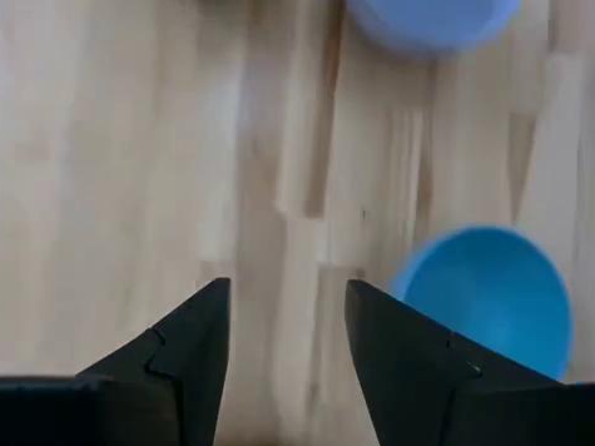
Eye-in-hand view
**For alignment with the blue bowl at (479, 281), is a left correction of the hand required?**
no

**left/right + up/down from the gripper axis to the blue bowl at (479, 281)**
18.4 centimetres right, 10.9 centimetres down.

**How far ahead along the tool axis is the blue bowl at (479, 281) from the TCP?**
22.2 centimetres forward.

